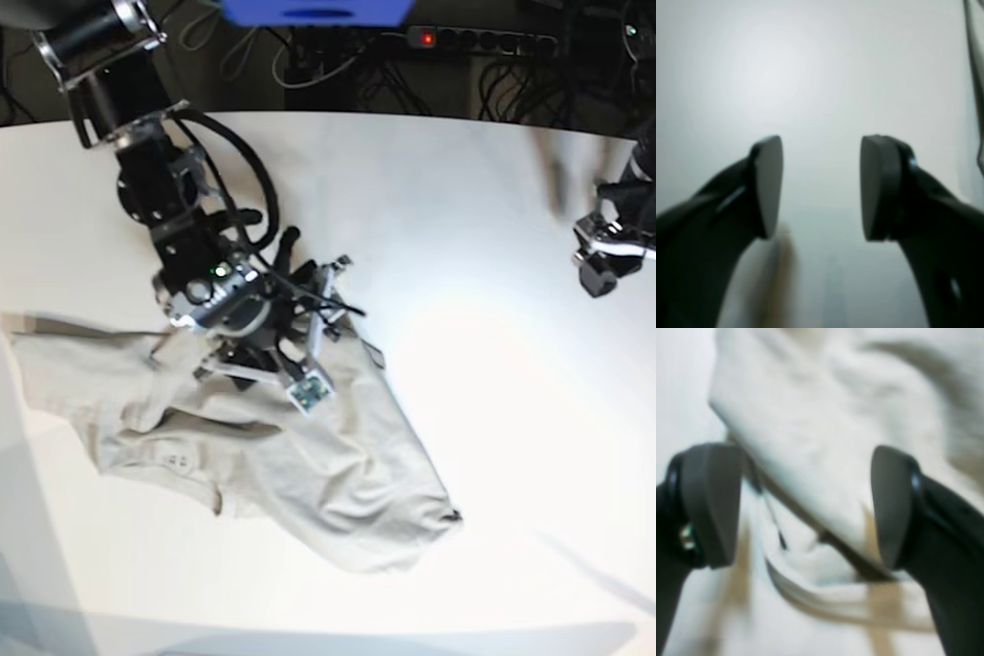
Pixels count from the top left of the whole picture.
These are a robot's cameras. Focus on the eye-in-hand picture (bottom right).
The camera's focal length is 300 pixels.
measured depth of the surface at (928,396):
17.1 centimetres.
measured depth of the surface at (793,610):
15.8 centimetres.
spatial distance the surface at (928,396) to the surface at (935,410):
0.9 centimetres.
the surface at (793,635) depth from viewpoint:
15.9 centimetres.
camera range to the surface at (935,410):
17.0 centimetres.
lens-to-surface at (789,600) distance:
15.7 centimetres.
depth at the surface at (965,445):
16.7 centimetres.
